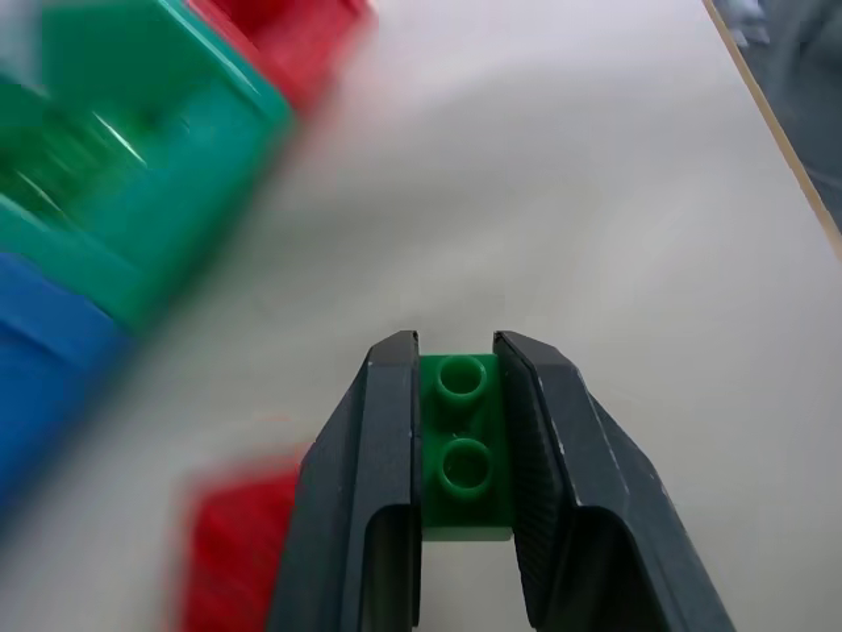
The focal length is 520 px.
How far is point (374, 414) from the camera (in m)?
0.068
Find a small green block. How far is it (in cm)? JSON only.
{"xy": [466, 494], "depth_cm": 7.4}
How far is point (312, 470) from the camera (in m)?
0.063
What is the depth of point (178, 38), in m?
0.200
